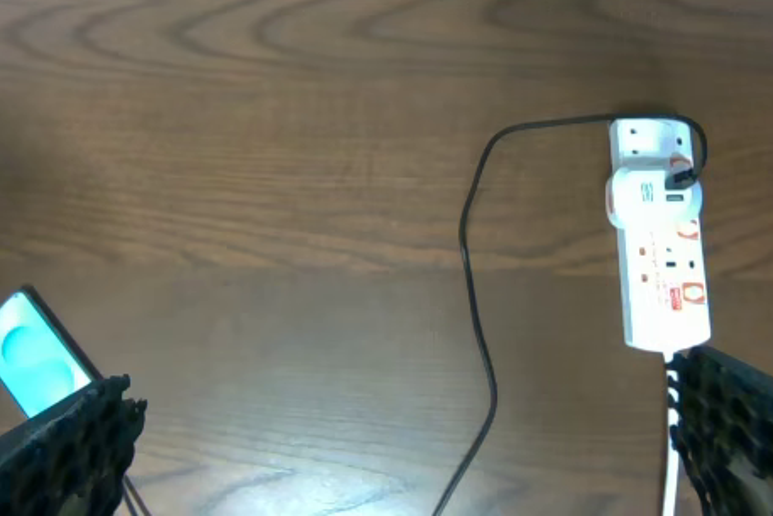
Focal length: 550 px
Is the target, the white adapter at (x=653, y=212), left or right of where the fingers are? Right
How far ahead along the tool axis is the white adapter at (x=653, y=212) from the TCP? 12.9 inches
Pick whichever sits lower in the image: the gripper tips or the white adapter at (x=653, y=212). The gripper tips
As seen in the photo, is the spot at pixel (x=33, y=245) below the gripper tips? No
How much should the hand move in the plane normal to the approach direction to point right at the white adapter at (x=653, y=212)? 8.4 inches right, 4.5 inches down
